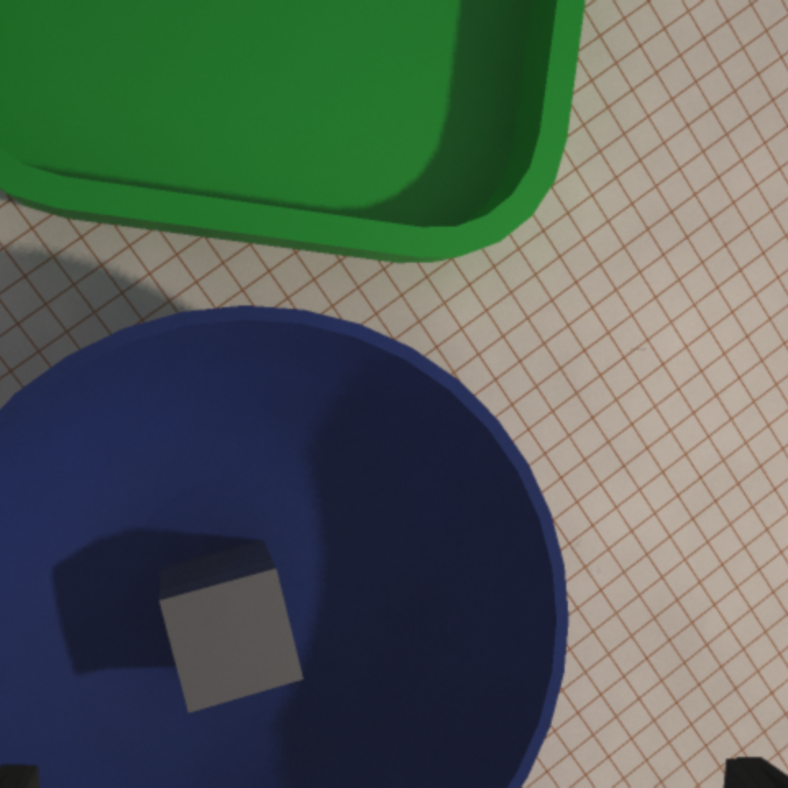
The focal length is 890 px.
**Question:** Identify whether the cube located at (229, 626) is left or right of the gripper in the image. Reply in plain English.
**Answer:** To reach the cube located at (229, 626), the hand has to go left.

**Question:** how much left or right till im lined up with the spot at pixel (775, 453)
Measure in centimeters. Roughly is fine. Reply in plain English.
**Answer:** Taken left-right from the claw, the spot at pixel (775, 453) is located 13 cm to the right.

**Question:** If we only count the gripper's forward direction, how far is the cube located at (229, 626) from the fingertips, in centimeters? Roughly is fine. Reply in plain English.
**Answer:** The axial distance from the jaws to the cube located at (229, 626) is 8 cm.

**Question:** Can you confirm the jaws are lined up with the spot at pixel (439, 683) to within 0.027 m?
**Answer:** no

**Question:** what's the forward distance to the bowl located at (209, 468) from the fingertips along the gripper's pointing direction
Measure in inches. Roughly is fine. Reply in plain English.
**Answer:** Projected onto the approach axis, the distance from the fingertips to the bowl located at (209, 468) comes to 4 in.

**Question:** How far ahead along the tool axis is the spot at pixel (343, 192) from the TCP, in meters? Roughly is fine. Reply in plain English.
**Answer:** Measured along the approach axis, the fingertips are short of the spot at pixel (343, 192) by 0.12 m.

